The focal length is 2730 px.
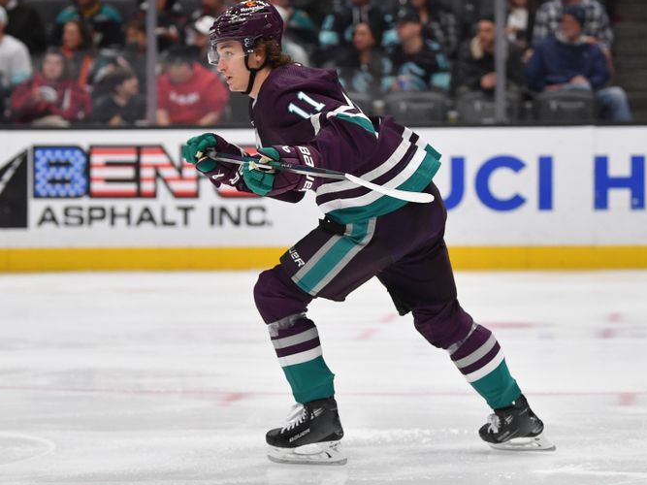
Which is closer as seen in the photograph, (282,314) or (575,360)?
(282,314)

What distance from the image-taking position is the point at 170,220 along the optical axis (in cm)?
1723

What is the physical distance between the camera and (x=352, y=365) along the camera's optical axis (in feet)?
32.4

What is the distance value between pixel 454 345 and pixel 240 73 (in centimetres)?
89

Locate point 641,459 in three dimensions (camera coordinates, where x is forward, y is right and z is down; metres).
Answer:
(6.61, 0.77, 0.53)

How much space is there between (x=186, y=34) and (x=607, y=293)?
4.08 meters

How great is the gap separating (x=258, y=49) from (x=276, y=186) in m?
0.64

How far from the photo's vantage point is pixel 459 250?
56.0 feet

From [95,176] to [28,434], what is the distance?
9.90m

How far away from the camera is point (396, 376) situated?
30.6 ft

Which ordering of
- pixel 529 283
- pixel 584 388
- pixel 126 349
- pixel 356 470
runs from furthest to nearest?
pixel 529 283
pixel 126 349
pixel 584 388
pixel 356 470

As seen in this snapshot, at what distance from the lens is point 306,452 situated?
6.77 metres

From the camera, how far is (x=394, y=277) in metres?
6.89

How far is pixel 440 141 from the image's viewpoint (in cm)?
1712

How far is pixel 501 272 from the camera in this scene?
55.1ft

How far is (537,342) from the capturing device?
35.8 ft

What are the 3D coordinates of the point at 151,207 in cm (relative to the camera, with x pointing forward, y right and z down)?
(1721, -108, -22)

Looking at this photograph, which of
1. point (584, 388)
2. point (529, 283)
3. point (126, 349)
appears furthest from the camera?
point (529, 283)

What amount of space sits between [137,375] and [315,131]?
3223mm

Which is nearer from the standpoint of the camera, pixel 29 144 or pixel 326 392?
pixel 326 392

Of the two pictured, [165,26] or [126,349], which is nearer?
[126,349]

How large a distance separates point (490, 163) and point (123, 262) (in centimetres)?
238

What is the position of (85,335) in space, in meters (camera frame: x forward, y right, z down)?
(11.55, -1.01, 0.39)
